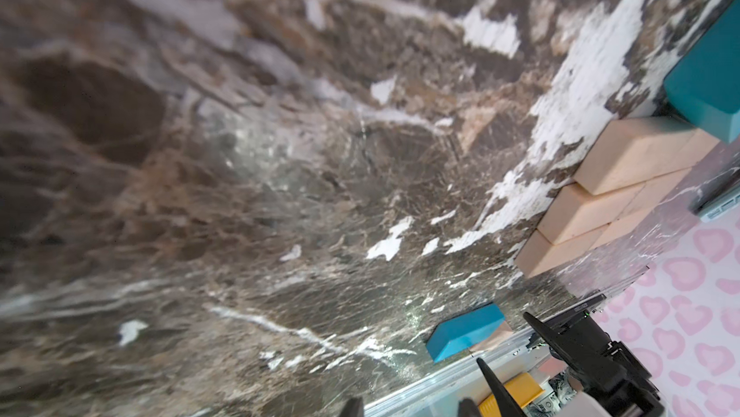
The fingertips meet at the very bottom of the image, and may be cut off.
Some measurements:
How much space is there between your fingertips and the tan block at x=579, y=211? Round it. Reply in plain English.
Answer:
Distance is 12 cm.
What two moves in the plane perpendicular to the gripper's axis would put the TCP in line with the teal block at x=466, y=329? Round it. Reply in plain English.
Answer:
The gripper should go 4 cm to the right and 6 cm down.
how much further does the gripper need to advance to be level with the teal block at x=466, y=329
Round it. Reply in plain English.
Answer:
It's 10 cm.
